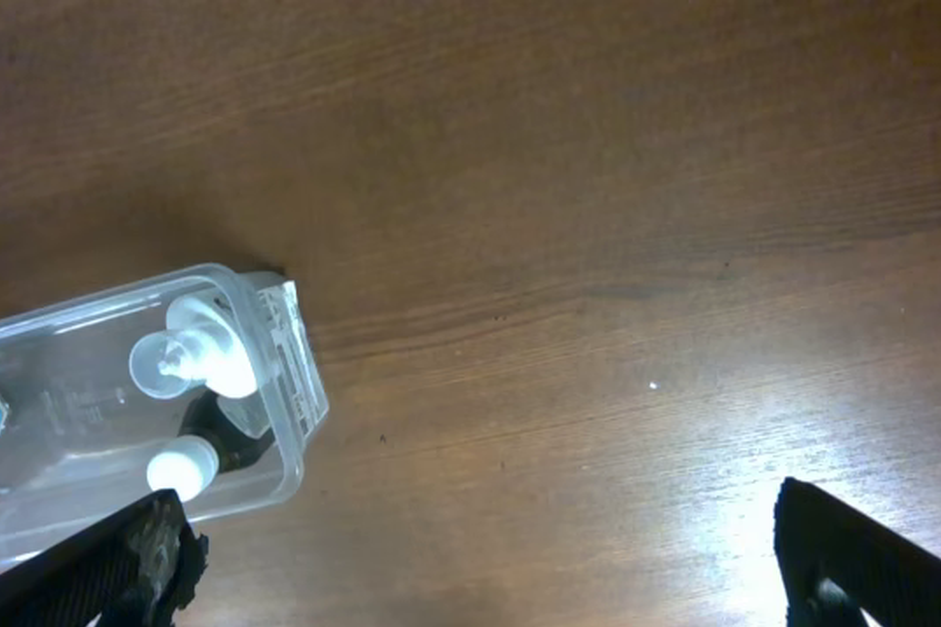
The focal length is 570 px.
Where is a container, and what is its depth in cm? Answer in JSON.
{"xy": [2, 498], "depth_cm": 43.2}
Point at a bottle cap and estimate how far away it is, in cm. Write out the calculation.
Location: (181, 470)
Edge pixels: (164, 449), (204, 488)
Apparent span = sqrt((204 - 164)^2 + (488 - 449)^2) = 56 px
Real span: about 2.9 cm
Depth = focal length * real span / apparent span = 570 * 2.9 / 56 = 29.5 cm
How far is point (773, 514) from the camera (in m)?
0.387
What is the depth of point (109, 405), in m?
0.412
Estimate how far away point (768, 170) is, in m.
0.352
